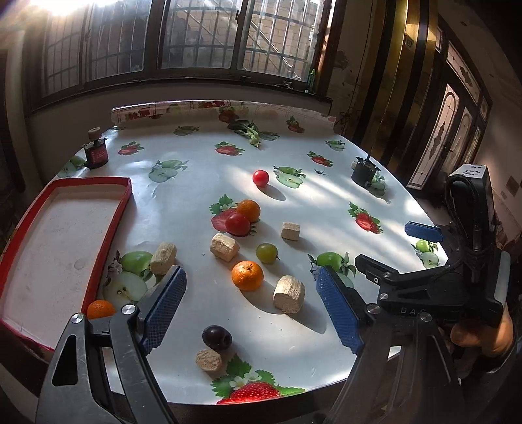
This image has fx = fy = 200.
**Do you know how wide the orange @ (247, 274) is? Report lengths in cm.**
Roughly 3.6 centimeters.

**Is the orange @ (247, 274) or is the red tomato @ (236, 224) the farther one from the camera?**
Looks like the red tomato.

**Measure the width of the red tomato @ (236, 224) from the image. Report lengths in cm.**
Around 3.5 centimeters, I'd say.

